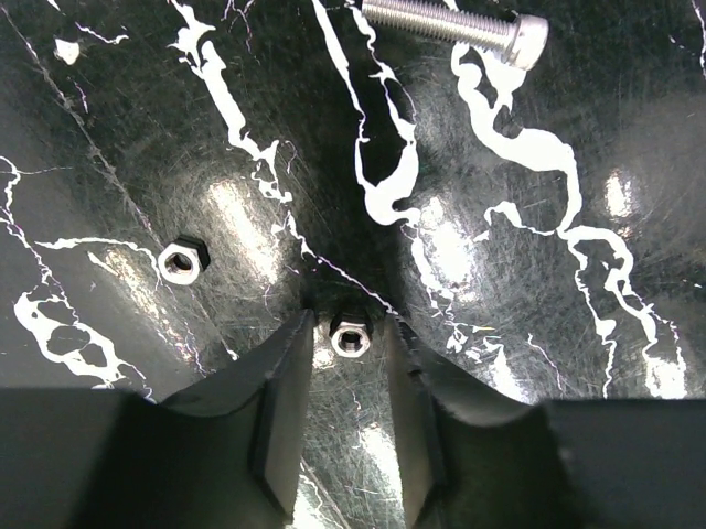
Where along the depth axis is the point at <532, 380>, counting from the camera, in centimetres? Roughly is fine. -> 16 centimetres
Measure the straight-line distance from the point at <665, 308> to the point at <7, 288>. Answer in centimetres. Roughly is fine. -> 23 centimetres
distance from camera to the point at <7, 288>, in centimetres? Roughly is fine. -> 15 centimetres
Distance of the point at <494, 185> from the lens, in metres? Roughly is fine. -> 0.13 metres
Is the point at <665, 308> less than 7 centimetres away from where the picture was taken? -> No
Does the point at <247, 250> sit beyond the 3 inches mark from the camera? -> Yes
